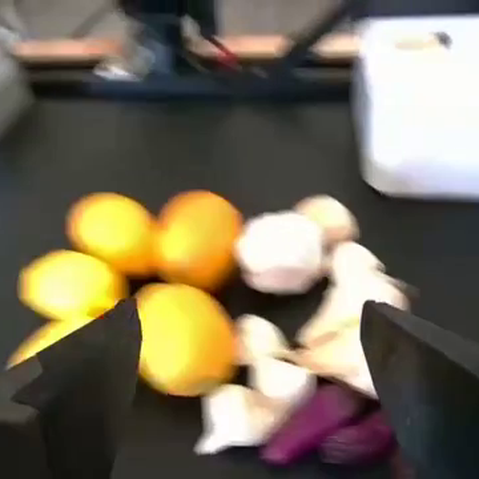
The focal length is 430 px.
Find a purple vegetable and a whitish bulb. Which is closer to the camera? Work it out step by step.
Purple vegetable: at (335, 405), depth ≈ 22.3 cm
Whitish bulb: at (323, 210), depth ≈ 31.7 cm
Compare the depths: 22.3 < 31.7
Answer: purple vegetable
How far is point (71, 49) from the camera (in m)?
0.62
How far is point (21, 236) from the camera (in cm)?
37.9
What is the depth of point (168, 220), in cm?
30.0
